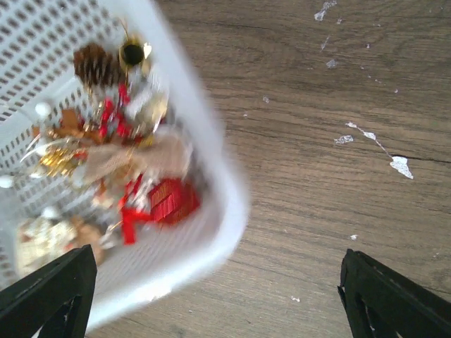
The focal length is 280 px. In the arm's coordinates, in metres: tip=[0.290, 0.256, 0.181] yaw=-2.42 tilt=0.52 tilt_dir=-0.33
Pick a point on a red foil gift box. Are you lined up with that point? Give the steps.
Red foil gift box: pixel (173, 198)
Where the gripper would land: (276, 207)
Error right in the picture ≈ -0.079 m
Error up in the picture ≈ 0.011 m
Picture right, in the arm's axes = (cos(yaw), sin(yaw)) = (cos(-2.42), sin(-2.42)) = (-0.751, -0.661)
Picture up, in the arm's axes = (-sin(yaw), cos(yaw)) = (0.661, -0.751)
Move = error right × picture right + error up × picture up = -0.079 × (-0.751, -0.661) + 0.011 × (0.661, -0.751) = (0.067, 0.044) m
New position = tip + move = (0.290, 0.256) + (0.067, 0.044) = (0.357, 0.300) m
Distance to move = √(0.067² + 0.044²) = 0.080 m
Lined up (within 0.02 m)? 0.080 ≥ 0.02, so no
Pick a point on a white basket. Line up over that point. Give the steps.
White basket: pixel (41, 32)
Where the gripper would land: (276, 207)
Error right in the picture ≈ -0.204 m
Error up in the picture ≈ 0.160 m
Picture right, in the arm's axes = (cos(yaw), sin(yaw)) = (cos(-2.42), sin(-2.42)) = (-0.751, -0.661)
Picture up, in the arm's axes = (-sin(yaw), cos(yaw)) = (0.661, -0.751)
Move = error right × picture right + error up × picture up = -0.204 × (-0.751, -0.661) + 0.160 × (0.661, -0.751) = (0.259, 0.015) m
New position = tip + move = (0.290, 0.256) + (0.259, 0.015) = (0.549, 0.271) m
Distance to move = √(0.259² + 0.015²) = 0.259 m
Already lined up (within 0.02 m)? 0.259 ≥ 0.02, so no
